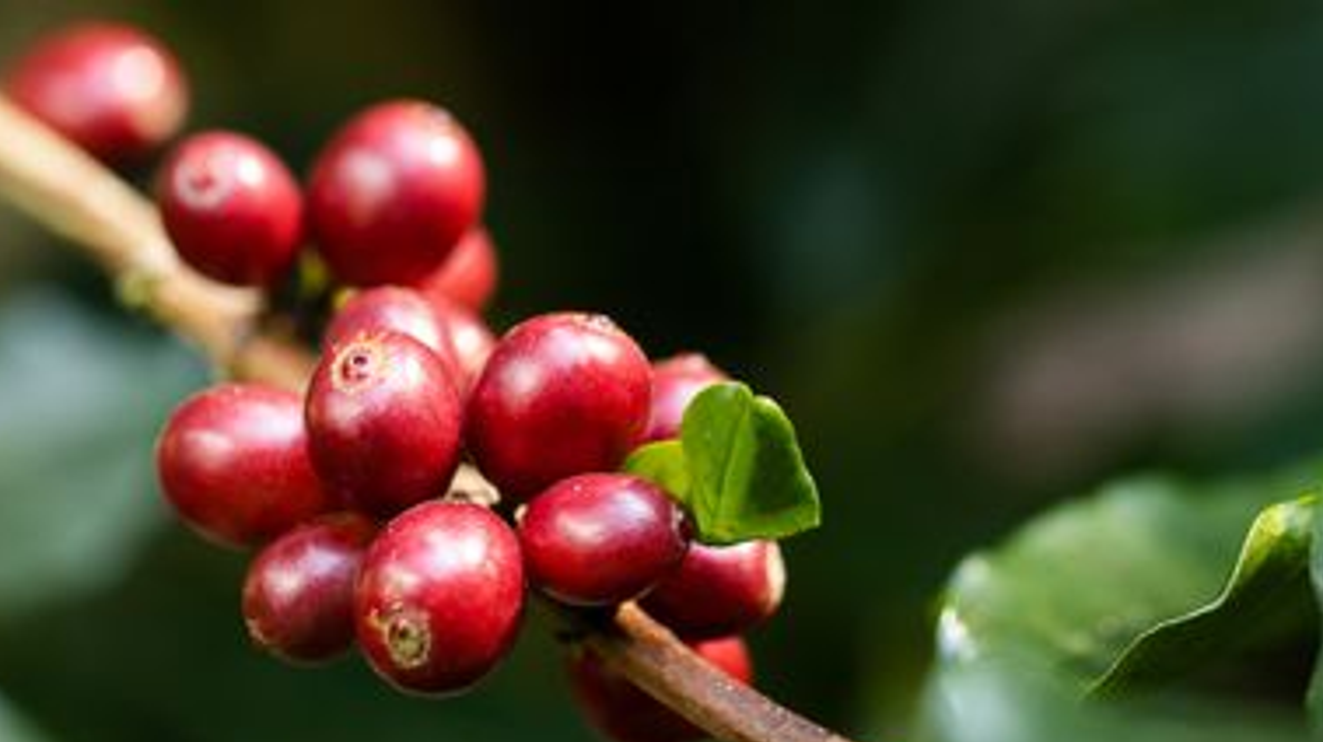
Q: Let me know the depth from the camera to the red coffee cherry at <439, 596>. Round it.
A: ~0.27 m
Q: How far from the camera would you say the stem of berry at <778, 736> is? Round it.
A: ~0.27 m
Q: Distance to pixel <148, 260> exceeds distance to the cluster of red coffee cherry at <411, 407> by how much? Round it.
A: ~0.08 m
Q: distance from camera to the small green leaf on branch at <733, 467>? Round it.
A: ~0.28 m
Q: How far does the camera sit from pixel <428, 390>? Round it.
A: ~0.28 m
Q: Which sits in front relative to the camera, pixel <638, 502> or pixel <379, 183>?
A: Pixel <638, 502>
